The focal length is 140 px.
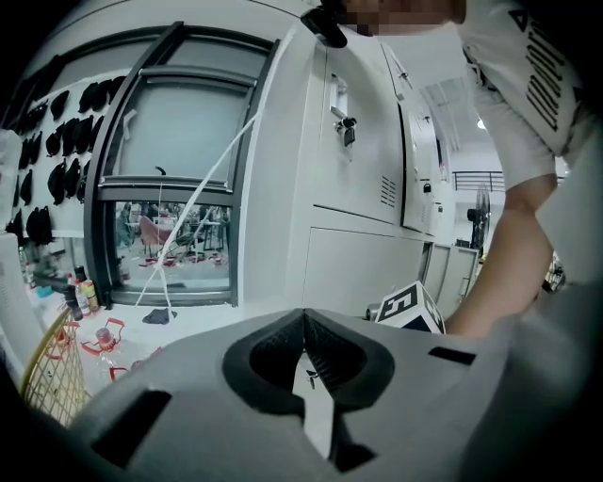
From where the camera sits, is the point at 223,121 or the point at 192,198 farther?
the point at 223,121

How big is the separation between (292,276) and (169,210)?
946 millimetres

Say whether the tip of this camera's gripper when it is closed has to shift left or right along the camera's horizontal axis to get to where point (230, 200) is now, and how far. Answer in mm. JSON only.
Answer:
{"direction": "left", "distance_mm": 400}

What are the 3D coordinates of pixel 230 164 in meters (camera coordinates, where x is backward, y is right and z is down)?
(-0.702, -0.397, -0.434)

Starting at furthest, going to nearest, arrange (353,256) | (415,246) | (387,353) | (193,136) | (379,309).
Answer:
(193,136), (415,246), (353,256), (379,309), (387,353)

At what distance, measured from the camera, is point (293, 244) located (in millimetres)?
190

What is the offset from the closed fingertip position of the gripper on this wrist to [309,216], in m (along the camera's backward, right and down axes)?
(-0.085, 0.004, -0.086)

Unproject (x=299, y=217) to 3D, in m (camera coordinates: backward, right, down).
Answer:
(-0.187, -0.002, -0.030)

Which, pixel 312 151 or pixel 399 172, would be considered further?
pixel 399 172

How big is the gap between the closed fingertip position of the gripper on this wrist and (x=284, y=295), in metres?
0.097

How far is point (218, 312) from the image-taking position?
74.9 centimetres

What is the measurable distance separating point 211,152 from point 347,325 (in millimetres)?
969

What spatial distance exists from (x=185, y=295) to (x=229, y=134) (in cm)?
103.8

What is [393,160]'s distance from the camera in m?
0.291

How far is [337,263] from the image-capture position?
0.771 feet

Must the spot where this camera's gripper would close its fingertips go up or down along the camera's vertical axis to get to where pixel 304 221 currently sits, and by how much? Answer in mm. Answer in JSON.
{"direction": "up", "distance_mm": 80}

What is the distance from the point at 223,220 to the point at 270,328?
92.7cm

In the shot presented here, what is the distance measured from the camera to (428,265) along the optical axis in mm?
644

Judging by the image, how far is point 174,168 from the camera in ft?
1.903

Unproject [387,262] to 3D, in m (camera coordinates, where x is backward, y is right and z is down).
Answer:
(-0.329, 0.223, 0.055)

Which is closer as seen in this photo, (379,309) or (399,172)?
(379,309)

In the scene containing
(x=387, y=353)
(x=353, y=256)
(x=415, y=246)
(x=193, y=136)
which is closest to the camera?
(x=387, y=353)

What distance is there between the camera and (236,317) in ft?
2.400

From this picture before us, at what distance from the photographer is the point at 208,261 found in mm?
938

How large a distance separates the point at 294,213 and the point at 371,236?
181mm

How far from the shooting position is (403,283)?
426mm

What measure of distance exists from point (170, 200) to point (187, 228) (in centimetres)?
27.1
